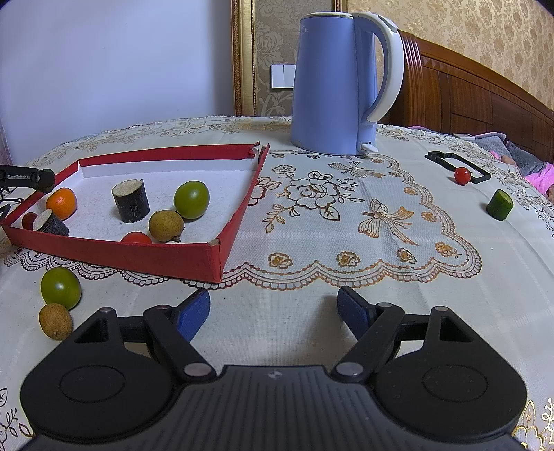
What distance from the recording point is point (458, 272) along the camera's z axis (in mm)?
175

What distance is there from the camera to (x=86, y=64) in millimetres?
676

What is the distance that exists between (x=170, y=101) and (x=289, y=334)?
38.98 inches

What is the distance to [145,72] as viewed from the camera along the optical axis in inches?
30.27

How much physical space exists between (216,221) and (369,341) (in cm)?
18.9

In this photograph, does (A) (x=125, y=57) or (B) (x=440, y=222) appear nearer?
(B) (x=440, y=222)

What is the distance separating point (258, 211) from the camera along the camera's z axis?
0.25m

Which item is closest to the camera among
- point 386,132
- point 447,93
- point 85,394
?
point 85,394

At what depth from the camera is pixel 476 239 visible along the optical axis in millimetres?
207

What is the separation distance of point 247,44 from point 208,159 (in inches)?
25.75

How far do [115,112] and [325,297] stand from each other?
1076mm

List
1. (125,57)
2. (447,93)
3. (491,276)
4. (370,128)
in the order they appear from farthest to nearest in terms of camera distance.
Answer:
1. (447,93)
2. (125,57)
3. (370,128)
4. (491,276)

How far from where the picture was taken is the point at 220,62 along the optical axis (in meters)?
0.81

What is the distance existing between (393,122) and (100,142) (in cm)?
104.5

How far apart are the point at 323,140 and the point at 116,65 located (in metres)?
0.92

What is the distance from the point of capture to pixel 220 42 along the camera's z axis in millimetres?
758

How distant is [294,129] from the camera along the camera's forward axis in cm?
41.0

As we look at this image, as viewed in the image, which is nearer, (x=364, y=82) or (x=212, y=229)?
(x=212, y=229)

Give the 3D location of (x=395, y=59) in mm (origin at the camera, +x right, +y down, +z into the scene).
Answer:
(160, -223, 254)

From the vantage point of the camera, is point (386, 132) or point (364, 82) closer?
point (364, 82)

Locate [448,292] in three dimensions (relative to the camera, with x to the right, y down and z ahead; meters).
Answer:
(0.133, 0.047, 0.159)

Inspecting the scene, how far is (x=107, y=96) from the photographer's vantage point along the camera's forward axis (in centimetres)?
77.9

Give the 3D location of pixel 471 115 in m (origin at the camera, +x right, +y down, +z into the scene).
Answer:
(0.942, -0.547, 0.861)
